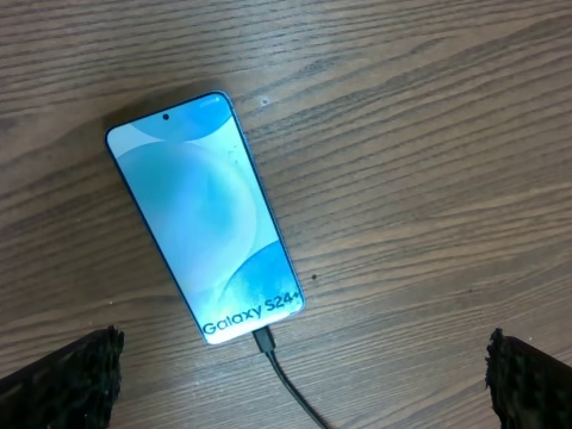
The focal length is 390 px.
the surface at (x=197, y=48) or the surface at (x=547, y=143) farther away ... the surface at (x=547, y=143)
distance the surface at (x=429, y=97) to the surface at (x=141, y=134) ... 0.184 metres
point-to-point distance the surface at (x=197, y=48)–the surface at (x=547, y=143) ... 0.257 metres
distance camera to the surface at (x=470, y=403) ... 0.345 metres
